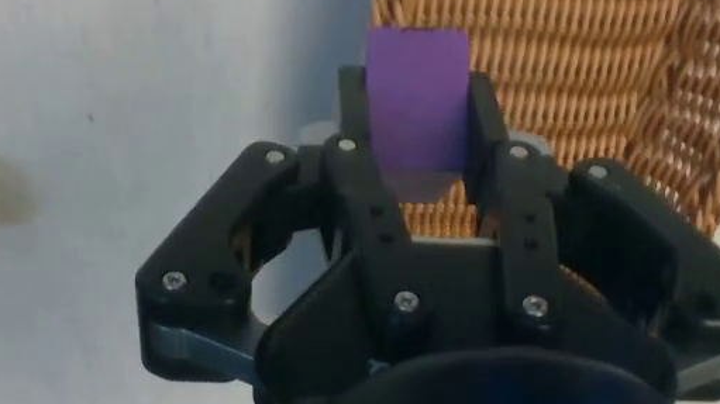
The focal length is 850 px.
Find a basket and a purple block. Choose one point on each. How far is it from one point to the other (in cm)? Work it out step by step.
Basket: pixel (595, 13), depth: about 39.7 cm
Purple block: pixel (413, 111), depth: about 21.2 cm
Offset across the image: about 13.2 cm
Depth offset = 39.7 - 21.2 = 18.5 cm
Total distance = sqrt(offset across the image^2 + depth offset^2) = sqrt(13.2^2 + 18.5^2) = 22.7 cm
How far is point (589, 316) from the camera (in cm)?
14.2
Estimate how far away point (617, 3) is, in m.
0.397
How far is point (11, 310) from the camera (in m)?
0.479
